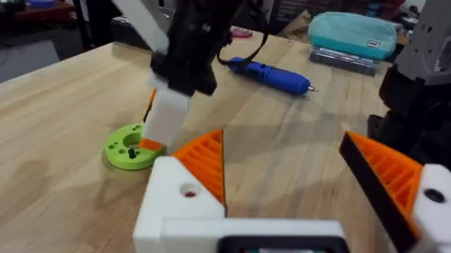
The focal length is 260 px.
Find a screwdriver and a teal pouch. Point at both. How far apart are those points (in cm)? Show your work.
Screwdriver: pixel (284, 80), depth ≈ 57.8 cm
Teal pouch: pixel (357, 34), depth ≈ 74.1 cm
Offset in the image plane ≈ 29.9 cm
Depth offset = 74.1 − 57.8 = 16.3 cm
Total distance = √(offset in the image plane² + depth offset²) = √(29.9² + 16.3²) = 34.1 cm
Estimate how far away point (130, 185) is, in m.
0.35
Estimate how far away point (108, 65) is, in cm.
62.5
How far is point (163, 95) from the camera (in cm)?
26.4
